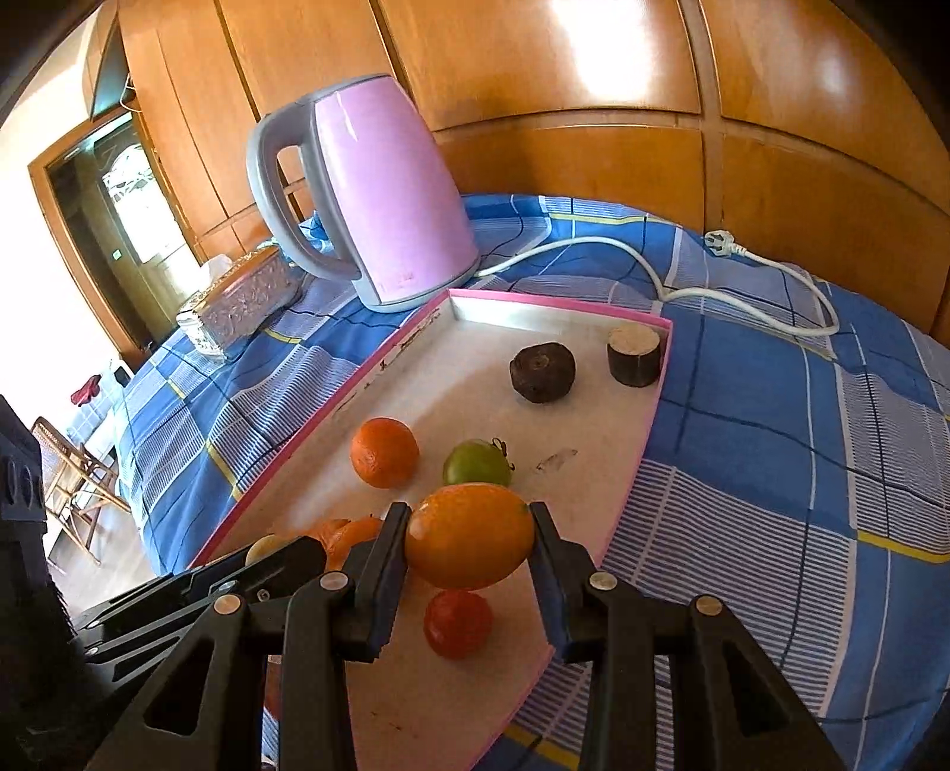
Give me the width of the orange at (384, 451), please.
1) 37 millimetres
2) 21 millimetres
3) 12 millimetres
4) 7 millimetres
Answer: 1
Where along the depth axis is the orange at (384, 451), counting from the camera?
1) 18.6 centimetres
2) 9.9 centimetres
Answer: 1
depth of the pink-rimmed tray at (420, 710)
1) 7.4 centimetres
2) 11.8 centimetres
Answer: 2
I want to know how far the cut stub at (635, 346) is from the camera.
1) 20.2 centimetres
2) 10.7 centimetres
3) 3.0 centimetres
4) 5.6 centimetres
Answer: 1
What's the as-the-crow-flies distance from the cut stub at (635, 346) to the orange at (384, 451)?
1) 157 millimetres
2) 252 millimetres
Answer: 1
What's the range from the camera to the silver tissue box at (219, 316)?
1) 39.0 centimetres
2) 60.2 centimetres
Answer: 1
